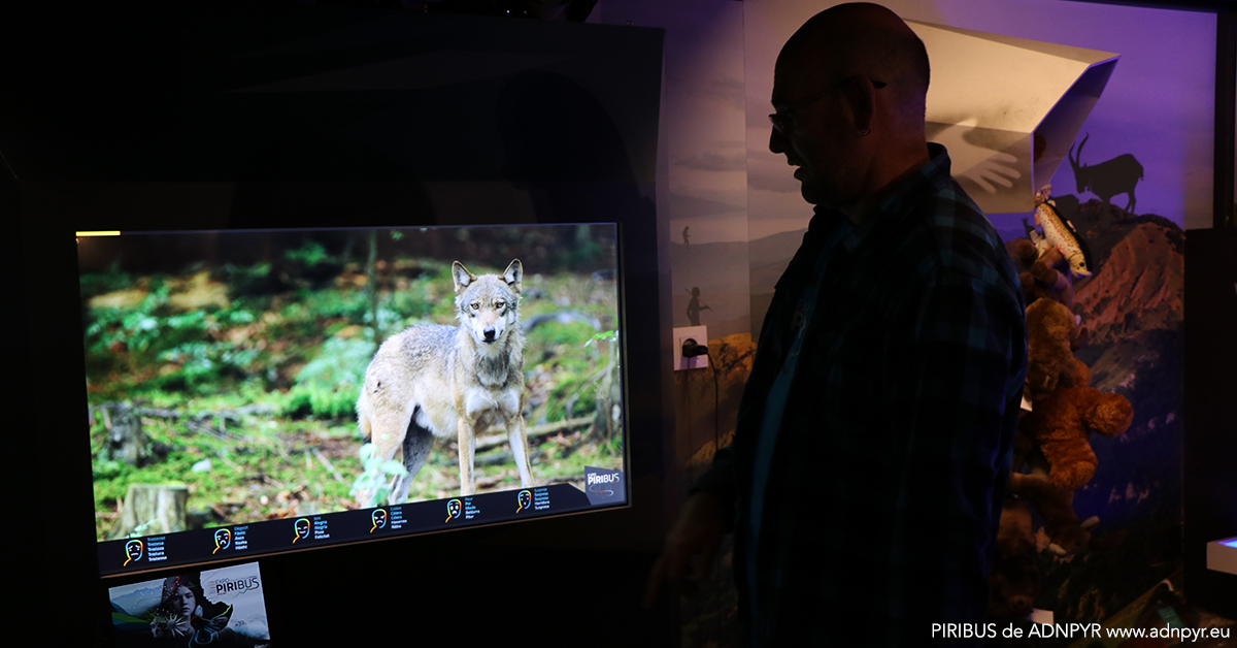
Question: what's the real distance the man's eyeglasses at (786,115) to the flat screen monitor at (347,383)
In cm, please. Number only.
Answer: 79.3

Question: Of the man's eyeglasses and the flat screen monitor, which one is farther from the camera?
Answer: flat screen monitor

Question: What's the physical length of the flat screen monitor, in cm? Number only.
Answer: 84.0

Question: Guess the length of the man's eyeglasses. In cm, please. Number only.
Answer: 14.0

